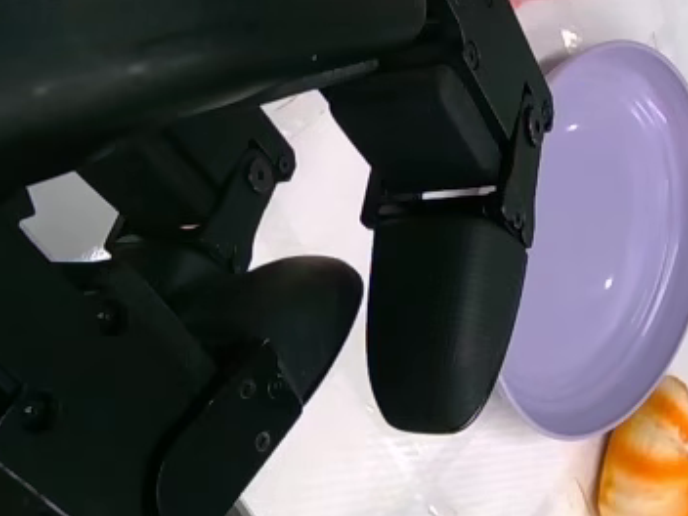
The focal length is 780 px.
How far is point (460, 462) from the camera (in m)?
0.37
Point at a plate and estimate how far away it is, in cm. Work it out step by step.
Location: (626, 188)
Edges: (585, 437), (646, 47)
Size in the image = sqrt((646 - 585)**2 + (437 - 47)**2) = 395 px
Actual size ~ 20.6 cm
Distance = focal length * actual size / size in the image = 780 * 20.6 / 395 = 40.7 cm
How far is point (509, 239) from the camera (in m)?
0.13
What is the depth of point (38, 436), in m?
0.08
